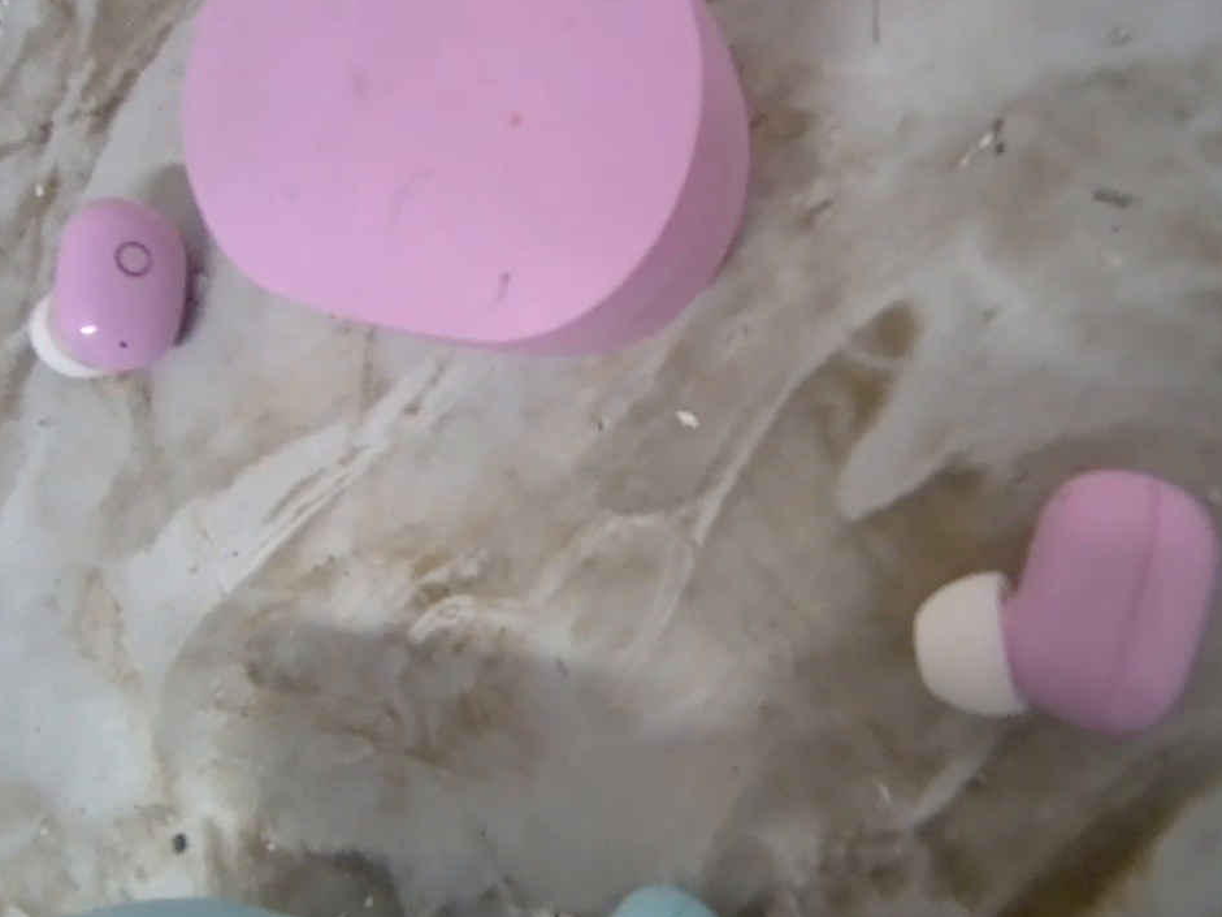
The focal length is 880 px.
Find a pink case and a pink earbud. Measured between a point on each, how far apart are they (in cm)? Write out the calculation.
Pink case: at (464, 103), depth ≈ 7.9 cm
Pink earbud: at (1079, 644), depth ≈ 7.5 cm
Offset across the image ≈ 7.0 cm
Depth offset = 7.9 - 7.5 = 0.4 cm
Distance = √(offset across the image² + depth offset²) = √(7.0² + 0.4²) = 7.0 cm
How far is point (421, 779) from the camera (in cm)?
11.4
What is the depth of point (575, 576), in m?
0.105
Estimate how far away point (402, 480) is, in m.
0.114
